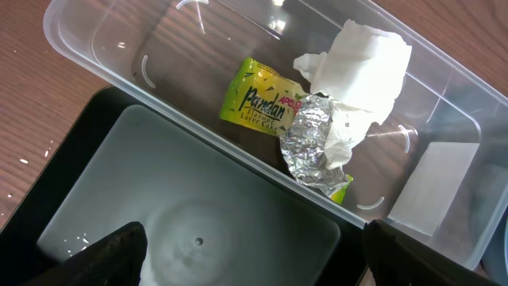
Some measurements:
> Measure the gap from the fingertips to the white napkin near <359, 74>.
15.8 centimetres
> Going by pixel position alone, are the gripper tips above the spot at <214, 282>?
yes
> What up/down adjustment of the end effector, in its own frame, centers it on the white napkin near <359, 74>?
3.3 centimetres up
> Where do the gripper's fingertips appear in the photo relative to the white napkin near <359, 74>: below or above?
below
